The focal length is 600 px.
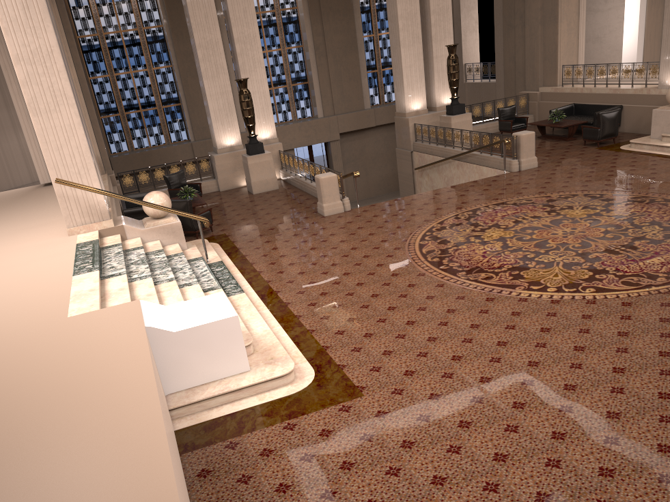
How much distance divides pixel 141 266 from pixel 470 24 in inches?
755

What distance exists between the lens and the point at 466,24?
938 inches

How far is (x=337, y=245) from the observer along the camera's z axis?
1077cm

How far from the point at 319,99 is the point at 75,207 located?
1594 centimetres

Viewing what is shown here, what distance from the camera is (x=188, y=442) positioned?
5.53 m

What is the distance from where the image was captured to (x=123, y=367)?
16.6ft

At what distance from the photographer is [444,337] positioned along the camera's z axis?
6849 mm

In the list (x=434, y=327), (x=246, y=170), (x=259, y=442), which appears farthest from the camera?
(x=246, y=170)

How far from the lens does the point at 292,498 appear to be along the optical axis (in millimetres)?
4596

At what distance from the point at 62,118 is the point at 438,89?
12.1 metres

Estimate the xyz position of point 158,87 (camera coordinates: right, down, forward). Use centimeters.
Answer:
(-652, -598, 2293)

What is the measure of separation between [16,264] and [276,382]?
4889 millimetres

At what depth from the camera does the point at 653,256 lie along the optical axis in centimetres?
833

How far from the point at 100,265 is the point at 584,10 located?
1771cm

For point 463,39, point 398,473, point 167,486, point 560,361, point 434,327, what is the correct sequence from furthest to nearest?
point 463,39
point 434,327
point 560,361
point 398,473
point 167,486

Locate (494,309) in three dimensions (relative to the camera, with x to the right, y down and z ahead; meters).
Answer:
(1.96, 0.73, 7.38)

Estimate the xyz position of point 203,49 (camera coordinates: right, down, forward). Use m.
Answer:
(-3.42, -5.18, 16.23)

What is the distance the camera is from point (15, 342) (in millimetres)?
5928

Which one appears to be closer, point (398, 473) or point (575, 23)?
point (398, 473)

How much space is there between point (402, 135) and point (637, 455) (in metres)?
15.4

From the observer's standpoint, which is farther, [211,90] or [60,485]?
[211,90]

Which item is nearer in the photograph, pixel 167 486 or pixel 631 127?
pixel 167 486

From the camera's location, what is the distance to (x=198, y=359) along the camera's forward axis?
20.3ft
